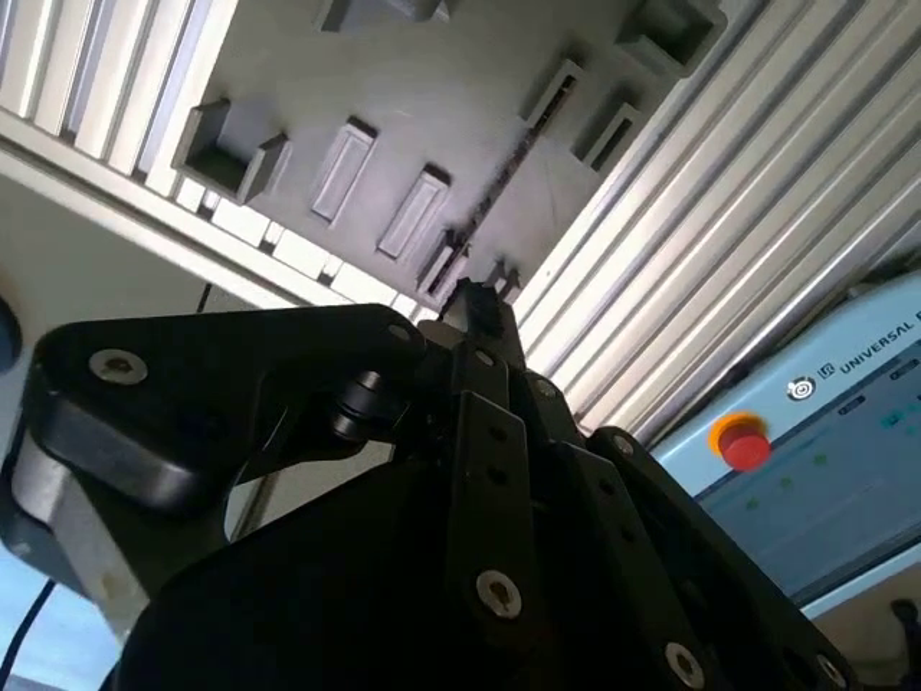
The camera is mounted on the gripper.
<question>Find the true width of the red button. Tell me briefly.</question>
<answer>The span of the red button from edge to edge is 27 mm.</answer>
